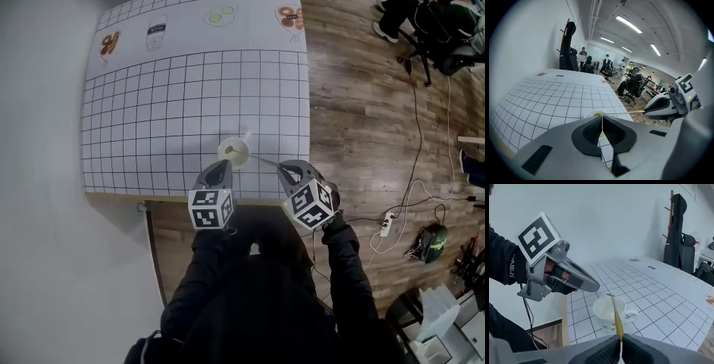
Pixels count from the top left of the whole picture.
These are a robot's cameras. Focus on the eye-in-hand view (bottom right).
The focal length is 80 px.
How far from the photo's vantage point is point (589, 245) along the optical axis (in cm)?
93.3

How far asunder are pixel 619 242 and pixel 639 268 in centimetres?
46.2

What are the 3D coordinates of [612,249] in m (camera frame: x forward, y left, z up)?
(1.003, -0.117, 0.295)

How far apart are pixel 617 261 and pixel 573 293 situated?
600 mm

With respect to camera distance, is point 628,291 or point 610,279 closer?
point 628,291

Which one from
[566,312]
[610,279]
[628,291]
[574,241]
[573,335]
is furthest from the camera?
[574,241]

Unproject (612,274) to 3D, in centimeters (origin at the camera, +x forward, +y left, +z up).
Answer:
(63.0, -8.2, -0.5)

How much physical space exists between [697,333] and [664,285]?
1.077 feet

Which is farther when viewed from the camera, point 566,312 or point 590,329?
point 566,312

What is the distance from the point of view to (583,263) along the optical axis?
981 millimetres

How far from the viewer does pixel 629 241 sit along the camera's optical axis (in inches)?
39.97

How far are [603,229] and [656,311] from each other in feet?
3.020

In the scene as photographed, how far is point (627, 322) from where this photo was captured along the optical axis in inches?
9.86

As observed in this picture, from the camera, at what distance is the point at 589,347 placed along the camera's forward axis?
0.059 meters

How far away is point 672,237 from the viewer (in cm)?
82.0

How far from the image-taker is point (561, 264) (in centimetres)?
16.0

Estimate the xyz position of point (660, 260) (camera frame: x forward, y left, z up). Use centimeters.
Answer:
(123.3, -99.0, 27.1)

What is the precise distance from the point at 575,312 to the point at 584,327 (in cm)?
9.5

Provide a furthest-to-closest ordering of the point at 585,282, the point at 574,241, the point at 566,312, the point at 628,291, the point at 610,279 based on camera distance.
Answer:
the point at 574,241, the point at 610,279, the point at 628,291, the point at 566,312, the point at 585,282

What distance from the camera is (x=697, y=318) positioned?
6.54 inches

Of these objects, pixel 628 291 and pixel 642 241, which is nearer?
pixel 628 291

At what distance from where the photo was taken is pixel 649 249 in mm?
1109

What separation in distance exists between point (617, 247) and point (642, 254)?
1.312ft
